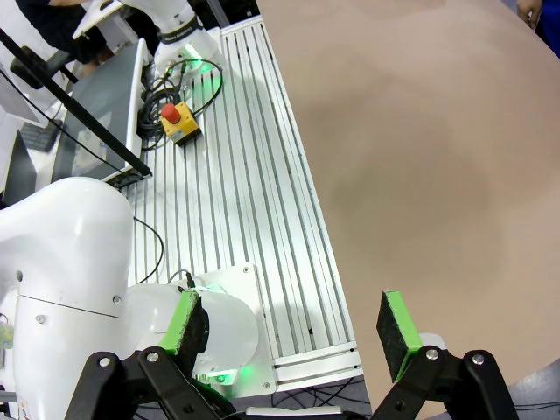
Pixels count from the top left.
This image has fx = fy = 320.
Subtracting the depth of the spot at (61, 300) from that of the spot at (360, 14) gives 0.367 meters.
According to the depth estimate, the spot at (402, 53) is 0.506 meters from the camera.
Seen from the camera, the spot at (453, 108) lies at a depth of 0.438 meters.
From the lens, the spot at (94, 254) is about 0.236 meters away.
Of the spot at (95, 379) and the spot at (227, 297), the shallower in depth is the spot at (95, 379).
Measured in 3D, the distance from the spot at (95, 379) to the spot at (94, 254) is 0.192 meters.
